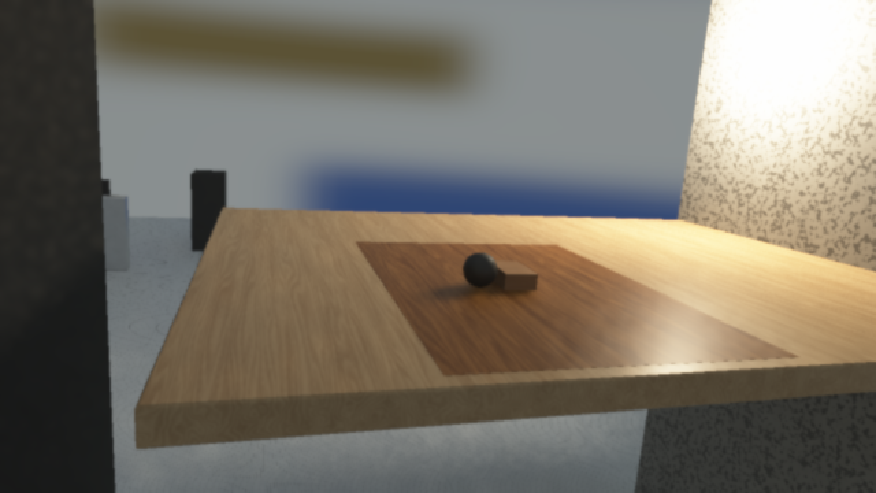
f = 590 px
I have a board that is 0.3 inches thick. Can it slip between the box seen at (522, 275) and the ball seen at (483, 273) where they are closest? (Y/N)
N.
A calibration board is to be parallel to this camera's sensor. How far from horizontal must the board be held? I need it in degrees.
~78°.
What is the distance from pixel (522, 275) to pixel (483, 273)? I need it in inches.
~1.9 inches.
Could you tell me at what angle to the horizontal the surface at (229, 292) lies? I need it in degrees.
~0°.
